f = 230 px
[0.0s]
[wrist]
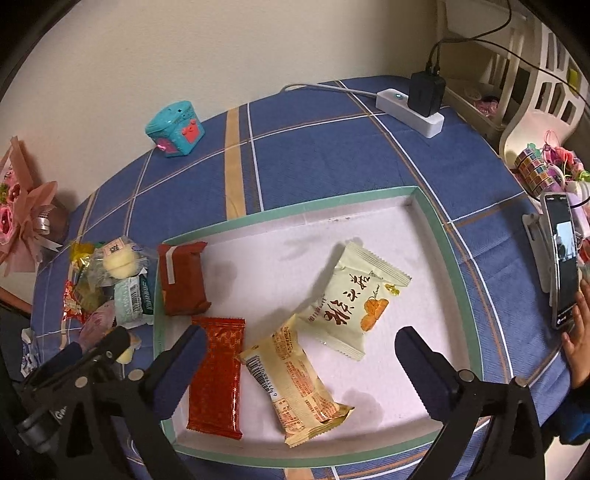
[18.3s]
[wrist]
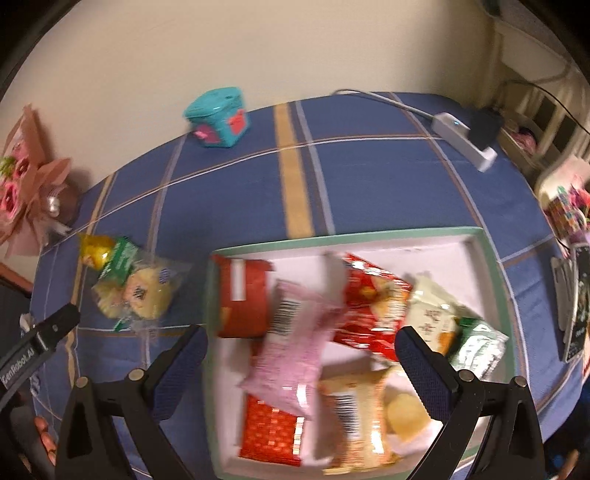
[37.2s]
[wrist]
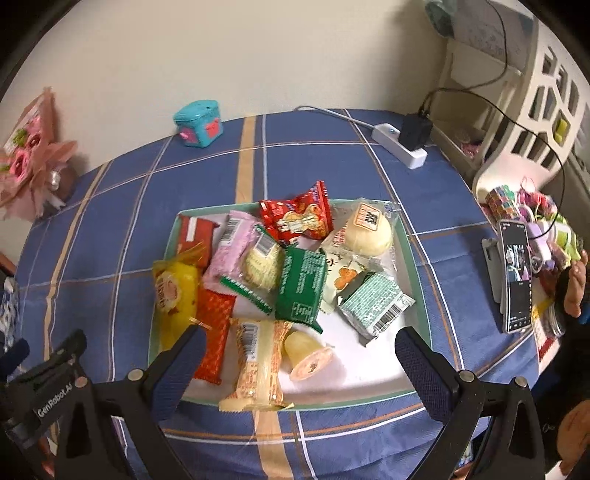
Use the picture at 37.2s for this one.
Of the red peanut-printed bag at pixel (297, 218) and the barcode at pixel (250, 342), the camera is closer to the barcode.
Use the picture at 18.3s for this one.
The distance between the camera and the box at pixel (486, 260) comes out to 7.1 in.
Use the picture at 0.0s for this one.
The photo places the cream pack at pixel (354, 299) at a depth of 6.9 in.
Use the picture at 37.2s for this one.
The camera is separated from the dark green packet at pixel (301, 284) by 8.3 in.
